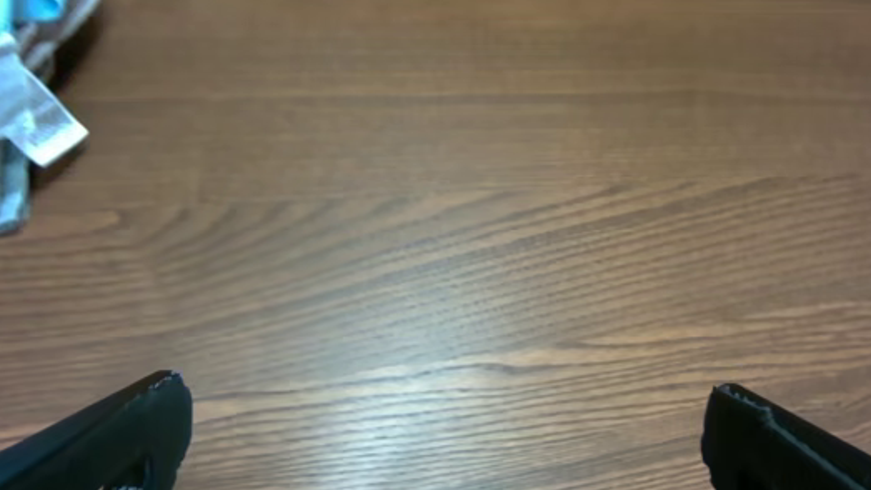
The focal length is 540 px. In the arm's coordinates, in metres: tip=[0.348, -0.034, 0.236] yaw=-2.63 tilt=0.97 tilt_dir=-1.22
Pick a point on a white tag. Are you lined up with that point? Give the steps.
White tag: pixel (19, 112)
Where the gripper would land if it went straight down: (345, 471)
Error right in the picture ≈ -0.185 m
Error up in the picture ≈ 0.154 m
Picture right, in the arm's axes = (cos(yaw), sin(yaw)) = (cos(-2.63), sin(-2.63)) = (-0.872, -0.490)
Picture up, in the arm's axes = (-sin(yaw), cos(yaw)) = (0.490, -0.872)
Move = error right * picture right + error up * picture up = -0.185 * (-0.872, -0.490) + 0.154 * (0.490, -0.872) = (0.237, -0.044) m
Target = tip + move = (0.348, -0.034) + (0.237, -0.044) = (0.585, -0.078) m
Length of the move = sqrt(0.237^2 + (-0.044)^2) = 0.241 m
Lined up (within 0.02 m)? 0.241 >= 0.02, so no
